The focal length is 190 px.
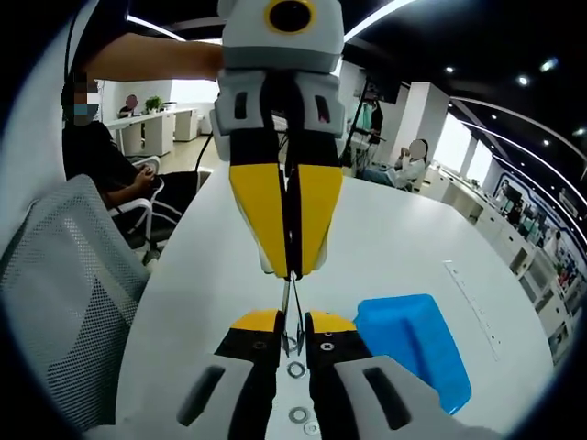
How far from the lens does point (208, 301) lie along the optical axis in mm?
197

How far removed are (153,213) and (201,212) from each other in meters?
0.485

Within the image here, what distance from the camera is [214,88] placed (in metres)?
3.119

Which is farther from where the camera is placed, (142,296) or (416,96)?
(416,96)

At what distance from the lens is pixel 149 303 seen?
6.51 inches

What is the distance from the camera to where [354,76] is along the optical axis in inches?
119.76

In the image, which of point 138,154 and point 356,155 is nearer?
point 356,155

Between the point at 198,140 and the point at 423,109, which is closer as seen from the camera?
the point at 423,109

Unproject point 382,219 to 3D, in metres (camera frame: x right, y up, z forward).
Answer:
(0.222, 0.011, 0.463)

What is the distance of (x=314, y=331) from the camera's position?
8.4cm

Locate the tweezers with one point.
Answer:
[286, 301]

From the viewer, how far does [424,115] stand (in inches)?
108.78

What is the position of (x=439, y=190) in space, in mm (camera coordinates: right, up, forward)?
(2234, 523, 2358)

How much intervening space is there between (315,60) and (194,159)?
2.942 meters

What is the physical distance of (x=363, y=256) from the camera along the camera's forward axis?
1.073ft

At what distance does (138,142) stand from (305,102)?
3636mm

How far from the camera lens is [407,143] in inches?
129.65

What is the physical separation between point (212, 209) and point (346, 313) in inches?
11.52
